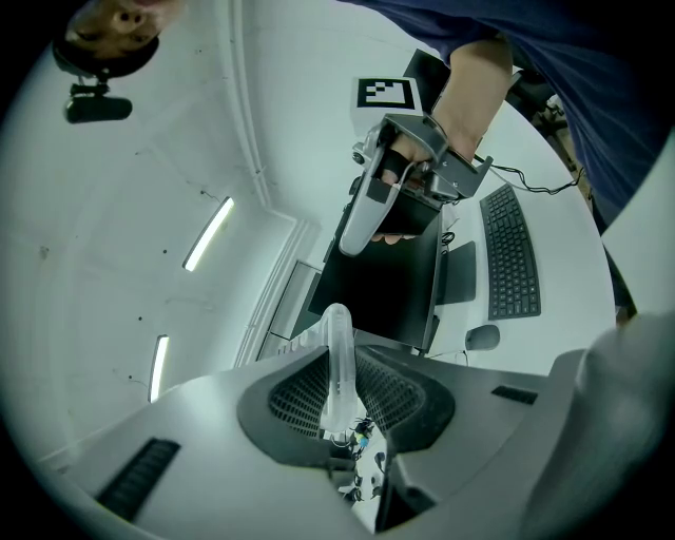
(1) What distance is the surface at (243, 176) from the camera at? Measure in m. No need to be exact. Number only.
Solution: 2.58
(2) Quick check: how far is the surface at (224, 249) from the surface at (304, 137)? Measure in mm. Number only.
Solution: 2600
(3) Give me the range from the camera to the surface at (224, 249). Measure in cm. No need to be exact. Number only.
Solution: 287
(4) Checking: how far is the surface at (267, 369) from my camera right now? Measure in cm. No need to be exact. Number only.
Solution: 6
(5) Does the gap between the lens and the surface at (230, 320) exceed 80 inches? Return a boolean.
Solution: True
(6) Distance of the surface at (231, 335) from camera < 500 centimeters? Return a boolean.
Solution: True
